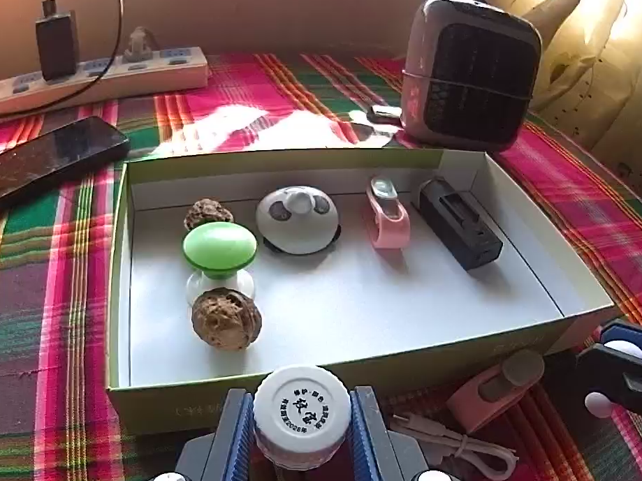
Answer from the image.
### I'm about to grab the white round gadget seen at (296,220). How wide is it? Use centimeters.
The white round gadget seen at (296,220): about 4.6 centimeters.

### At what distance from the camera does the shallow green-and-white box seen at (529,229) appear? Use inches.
The depth is 9.6 inches.

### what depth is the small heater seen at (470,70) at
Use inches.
About 11.6 inches from the camera.

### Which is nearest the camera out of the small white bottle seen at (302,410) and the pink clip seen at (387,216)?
I'd say the small white bottle.

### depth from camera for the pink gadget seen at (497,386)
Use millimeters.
It's 166 millimeters away.

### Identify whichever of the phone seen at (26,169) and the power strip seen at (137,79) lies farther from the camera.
The power strip is further away.

